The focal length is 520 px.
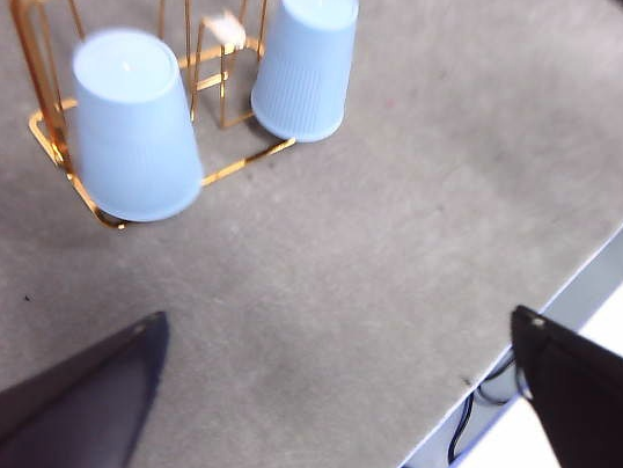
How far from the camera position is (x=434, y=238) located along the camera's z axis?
478mm

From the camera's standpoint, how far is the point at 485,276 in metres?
0.469

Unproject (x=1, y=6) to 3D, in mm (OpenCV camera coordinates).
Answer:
(-292, -216, 508)

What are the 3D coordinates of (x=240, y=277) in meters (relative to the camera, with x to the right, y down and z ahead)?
(-0.056, 0.034, 0.421)

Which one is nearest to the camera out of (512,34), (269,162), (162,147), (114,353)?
(114,353)

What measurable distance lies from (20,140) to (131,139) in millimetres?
178

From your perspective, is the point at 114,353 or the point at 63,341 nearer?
the point at 114,353

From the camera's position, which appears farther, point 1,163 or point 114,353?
point 1,163

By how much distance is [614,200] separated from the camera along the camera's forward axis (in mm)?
548

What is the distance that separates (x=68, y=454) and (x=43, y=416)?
1.2 centimetres

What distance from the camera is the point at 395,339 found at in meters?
0.421

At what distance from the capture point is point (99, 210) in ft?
1.390

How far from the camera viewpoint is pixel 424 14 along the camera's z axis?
640 mm

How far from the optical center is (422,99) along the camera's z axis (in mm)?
566

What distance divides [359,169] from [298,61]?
13.6 cm

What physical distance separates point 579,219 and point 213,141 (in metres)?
0.372

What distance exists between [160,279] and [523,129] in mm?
418

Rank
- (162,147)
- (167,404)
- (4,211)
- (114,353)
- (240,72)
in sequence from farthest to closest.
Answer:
(240,72) > (4,211) > (167,404) > (162,147) > (114,353)

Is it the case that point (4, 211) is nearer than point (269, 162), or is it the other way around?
point (4, 211)

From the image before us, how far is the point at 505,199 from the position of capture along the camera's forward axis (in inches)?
20.40

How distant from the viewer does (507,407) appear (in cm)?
42.3

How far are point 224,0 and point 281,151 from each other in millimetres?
208

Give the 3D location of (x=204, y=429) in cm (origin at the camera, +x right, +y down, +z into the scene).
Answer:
(-7.1, 13.1, 36.2)
